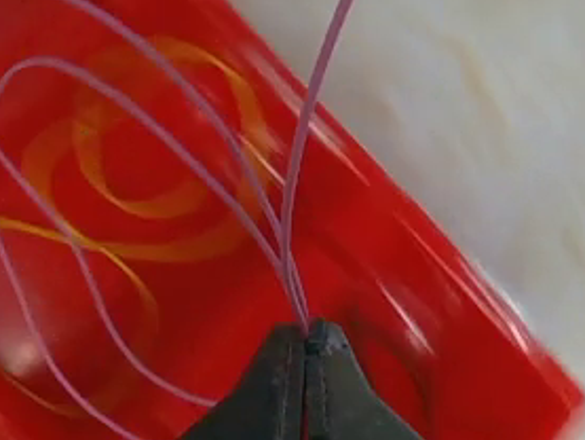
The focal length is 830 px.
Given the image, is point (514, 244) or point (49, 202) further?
point (514, 244)

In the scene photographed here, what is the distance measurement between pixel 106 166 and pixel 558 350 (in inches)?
9.35

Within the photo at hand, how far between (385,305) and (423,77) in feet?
0.368

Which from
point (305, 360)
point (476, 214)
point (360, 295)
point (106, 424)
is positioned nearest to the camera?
point (305, 360)

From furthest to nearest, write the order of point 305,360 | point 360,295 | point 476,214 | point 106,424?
point 476,214 > point 360,295 > point 106,424 > point 305,360

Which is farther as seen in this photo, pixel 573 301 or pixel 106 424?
pixel 573 301

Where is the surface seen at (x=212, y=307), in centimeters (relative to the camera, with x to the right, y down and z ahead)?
(-3.4, 3.8, 35.5)

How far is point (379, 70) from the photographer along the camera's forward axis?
394mm

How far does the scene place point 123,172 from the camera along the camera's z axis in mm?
351

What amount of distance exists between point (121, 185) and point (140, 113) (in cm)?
3.1

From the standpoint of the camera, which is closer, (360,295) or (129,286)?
(129,286)

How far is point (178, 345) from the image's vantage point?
350 mm

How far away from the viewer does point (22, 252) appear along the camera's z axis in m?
0.340

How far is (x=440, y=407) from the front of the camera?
37.3cm

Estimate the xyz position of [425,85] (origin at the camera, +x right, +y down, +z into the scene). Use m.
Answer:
(0.064, -0.065, 0.400)

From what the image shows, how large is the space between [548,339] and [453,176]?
9.5 cm

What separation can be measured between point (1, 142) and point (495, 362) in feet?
0.705

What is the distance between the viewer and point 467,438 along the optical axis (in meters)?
0.350

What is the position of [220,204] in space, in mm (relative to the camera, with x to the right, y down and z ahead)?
(-31, -7, 360)

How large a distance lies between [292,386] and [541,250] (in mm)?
327

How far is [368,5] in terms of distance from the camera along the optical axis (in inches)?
15.52

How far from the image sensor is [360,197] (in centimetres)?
30.3

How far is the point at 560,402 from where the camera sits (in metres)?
0.320
